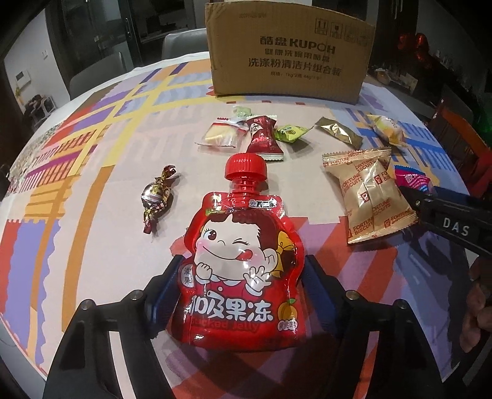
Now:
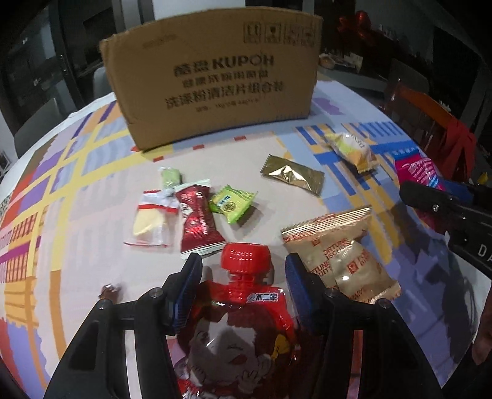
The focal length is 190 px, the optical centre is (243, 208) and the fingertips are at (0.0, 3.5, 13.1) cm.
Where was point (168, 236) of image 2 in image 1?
[236, 143]
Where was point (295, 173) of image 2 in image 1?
[341, 130]
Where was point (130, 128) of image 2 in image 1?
[213, 73]
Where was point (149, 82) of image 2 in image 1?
[240, 42]
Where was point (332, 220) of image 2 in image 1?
[361, 154]
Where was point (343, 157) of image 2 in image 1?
[379, 134]
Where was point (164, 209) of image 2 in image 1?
[236, 127]
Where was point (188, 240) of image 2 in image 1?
[254, 146]
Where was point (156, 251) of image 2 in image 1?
[223, 153]
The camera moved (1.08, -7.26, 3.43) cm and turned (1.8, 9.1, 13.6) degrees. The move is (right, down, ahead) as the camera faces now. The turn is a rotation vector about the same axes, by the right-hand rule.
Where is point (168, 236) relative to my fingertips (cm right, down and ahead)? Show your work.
Match in image 1: (236, 143)
Lens distortion: small
Without the rotation = (236, 143) rotated by (-1.8, -9.1, -13.6) degrees = (191, 155)
Disparity in y = 155 - 236 = -81 px
Pixels from centre = 155 - 208 = -53 px
Depth = (focal length * move down - pixels from centre * move ahead) / disparity = (190 * (-7.26) - (-53) * 3.43) / (-81) = (-1379.4 - (-181.79)) / (-81) = -1197.61 / (-81) = 14.8 cm
Right of the camera ≈ -6.3 cm
Down from the camera ≈ 2.3 cm
From the fingertips = (right, down, depth) - fingertips = (-6.3, 2.3, 14.8) - (0.0, 3.5, 13.1) = (-6.3, -1.2, 1.7) cm
Between the fingers? no
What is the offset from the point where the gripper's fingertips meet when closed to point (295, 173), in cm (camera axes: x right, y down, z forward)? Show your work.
Match in image 1: (341, 130)
Lens distortion: too large to triangulate
Estimated depth ≈ 16.7 cm
Right of the camera ≈ 4.8 cm
Down from the camera ≈ -3.2 cm
From the fingertips = (right, down, depth) - fingertips = (4.8, -3.2, 16.7) - (0.0, 3.5, 13.1) = (4.8, -6.7, 3.6) cm
Between the fingers? no
